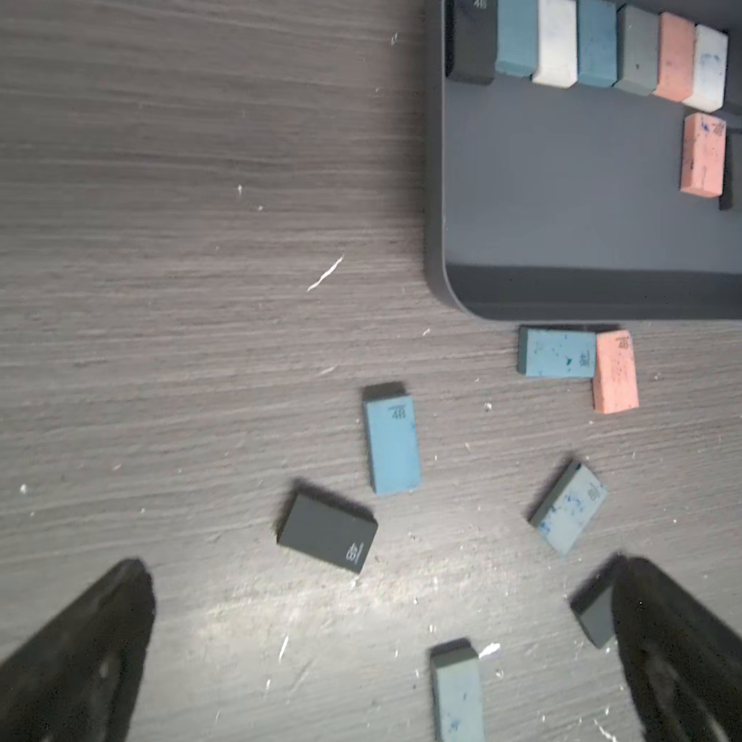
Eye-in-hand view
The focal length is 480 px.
Depth of the dark eraser located at (330, 533) from the viewer?
A: 0.23 m
B: 0.59 m
C: 0.93 m
D: 0.37 m
A
Depth of the light blue eraser located at (574, 500) from the viewer?
A: 0.38 m
B: 0.53 m
C: 0.27 m
C
How long is the dark eraser located at (330, 533) please?
A: 0.07 m
B: 0.04 m
B
